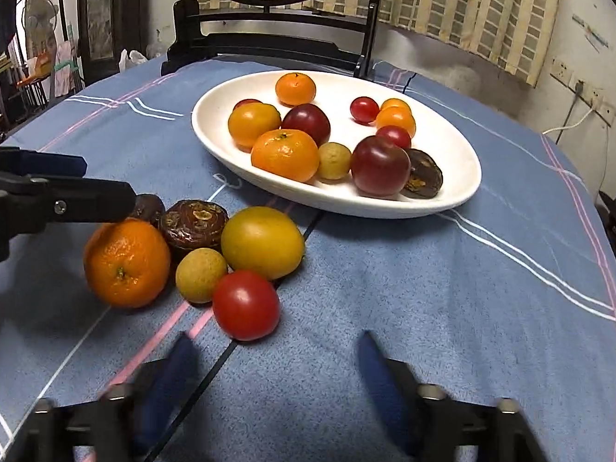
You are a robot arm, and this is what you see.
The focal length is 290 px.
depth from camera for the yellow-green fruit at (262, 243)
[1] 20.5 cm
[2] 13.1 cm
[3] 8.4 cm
2

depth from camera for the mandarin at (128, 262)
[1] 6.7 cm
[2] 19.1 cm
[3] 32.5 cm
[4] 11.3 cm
4

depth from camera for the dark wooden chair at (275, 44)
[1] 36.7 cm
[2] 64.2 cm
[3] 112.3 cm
1

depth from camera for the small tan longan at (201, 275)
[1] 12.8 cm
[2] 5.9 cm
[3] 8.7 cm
1

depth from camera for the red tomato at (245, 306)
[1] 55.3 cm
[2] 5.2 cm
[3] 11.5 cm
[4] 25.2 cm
3

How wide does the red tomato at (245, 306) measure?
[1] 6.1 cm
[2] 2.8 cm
2

